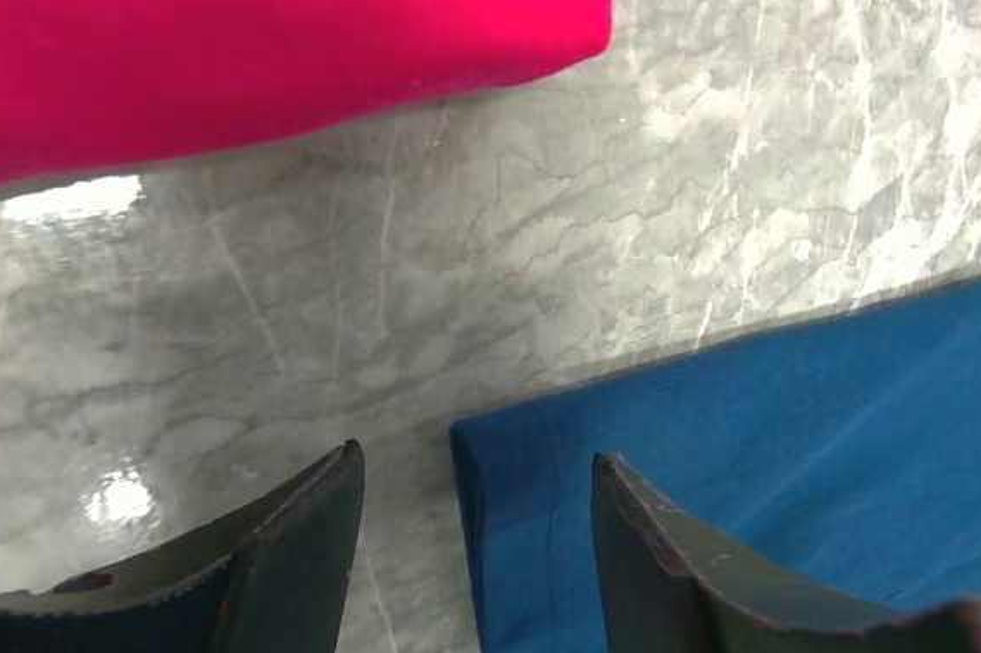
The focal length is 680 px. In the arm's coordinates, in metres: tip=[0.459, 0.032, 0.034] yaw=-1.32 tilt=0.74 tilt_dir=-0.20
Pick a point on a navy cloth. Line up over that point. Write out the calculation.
Navy cloth: at (874, 448)
Going straight down, the gripper lands at: (452, 442)
Offset right in the picture ≈ 0.142 m
Offset up in the picture ≈ -0.018 m
Picture right, in the arm's axes = (cos(yaw), sin(yaw)) = (cos(-1.32), sin(-1.32)) = (0.248, -0.969)
Picture up, in the arm's axes = (-sin(yaw), cos(yaw)) = (0.969, 0.248)
Move = offset right · picture right + offset up · picture up = 0.142 · (0.248, -0.969) + (-0.018) · (0.969, 0.248) = (0.018, -0.142) m
Target = tip + move = (0.459, 0.032) + (0.018, -0.142) = (0.477, -0.110) m
Distance to move = √(0.018² + (-0.142)²) = 0.143 m
Lined up already (within 0.02 m)? 0.143 ≥ 0.02, so no
